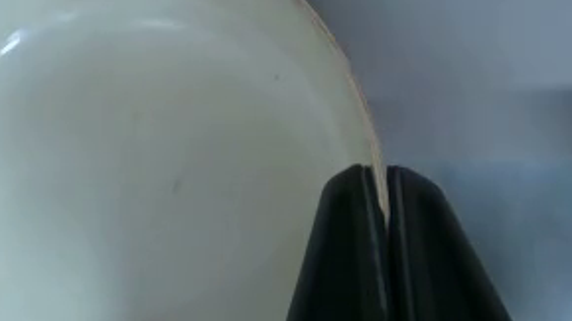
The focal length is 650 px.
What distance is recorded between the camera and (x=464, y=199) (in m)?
0.945

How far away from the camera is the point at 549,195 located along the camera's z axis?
918mm

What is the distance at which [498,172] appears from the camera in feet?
3.086

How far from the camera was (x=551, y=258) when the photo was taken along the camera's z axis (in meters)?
0.910
